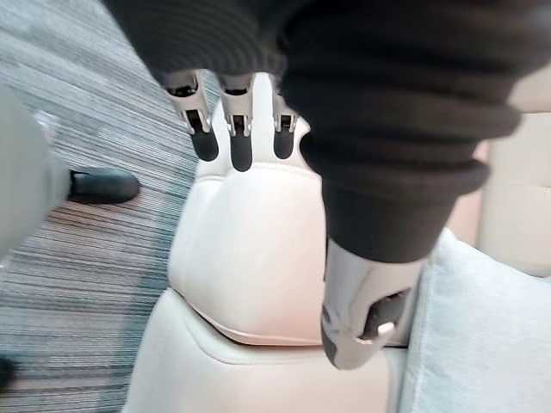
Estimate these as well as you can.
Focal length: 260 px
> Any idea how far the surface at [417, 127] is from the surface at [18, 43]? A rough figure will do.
I get 28 inches.
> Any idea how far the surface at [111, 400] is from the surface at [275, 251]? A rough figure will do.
I get 21 inches.
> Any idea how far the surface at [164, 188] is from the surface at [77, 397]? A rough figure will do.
I get 17 inches.
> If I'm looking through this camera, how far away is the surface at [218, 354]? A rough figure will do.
11 inches.
